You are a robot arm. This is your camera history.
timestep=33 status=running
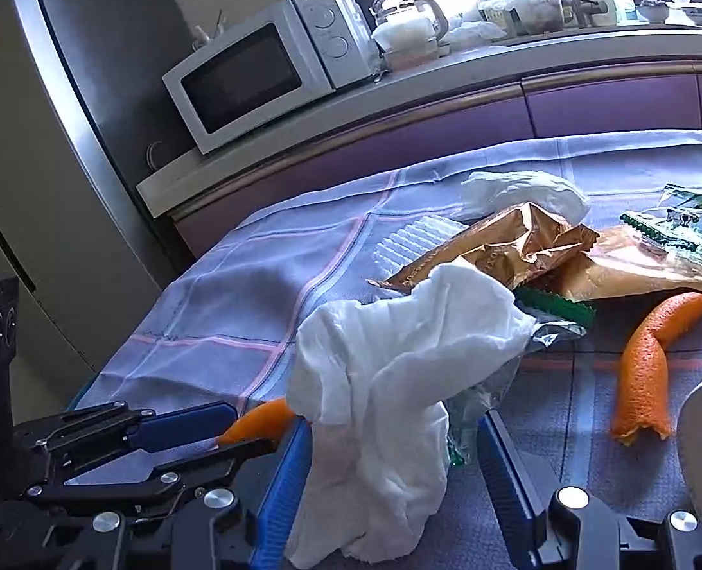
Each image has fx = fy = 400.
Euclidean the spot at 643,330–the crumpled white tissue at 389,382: 3.7 in.
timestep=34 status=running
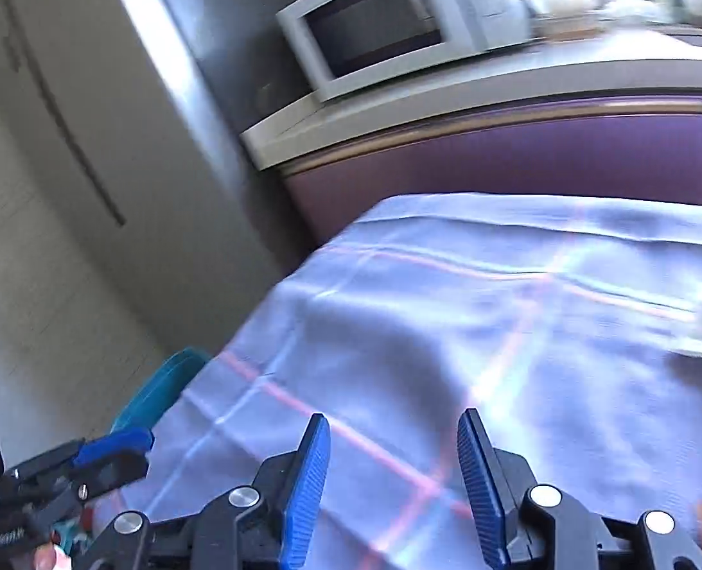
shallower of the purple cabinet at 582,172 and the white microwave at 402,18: The purple cabinet.
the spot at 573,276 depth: 8.8 in.
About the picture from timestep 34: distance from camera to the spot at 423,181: 23.7 in.
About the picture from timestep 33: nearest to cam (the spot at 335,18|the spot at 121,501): The spot at 121,501.
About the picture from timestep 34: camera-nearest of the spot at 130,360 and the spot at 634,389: The spot at 634,389.
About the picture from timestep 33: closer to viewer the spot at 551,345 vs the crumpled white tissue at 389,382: The crumpled white tissue at 389,382.
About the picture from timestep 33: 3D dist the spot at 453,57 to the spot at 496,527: 30.5 in.
